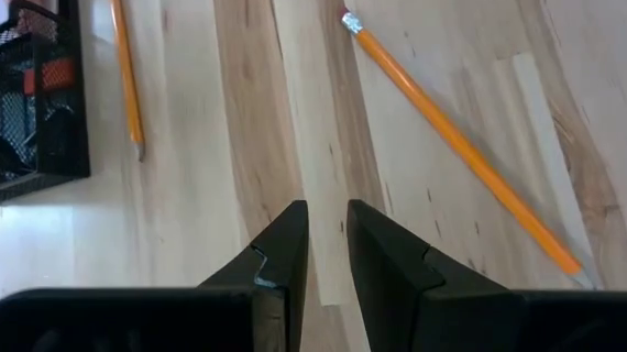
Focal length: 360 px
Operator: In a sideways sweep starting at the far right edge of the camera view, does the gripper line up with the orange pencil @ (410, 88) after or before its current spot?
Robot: Before
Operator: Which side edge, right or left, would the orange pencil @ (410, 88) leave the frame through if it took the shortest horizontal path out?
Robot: Right
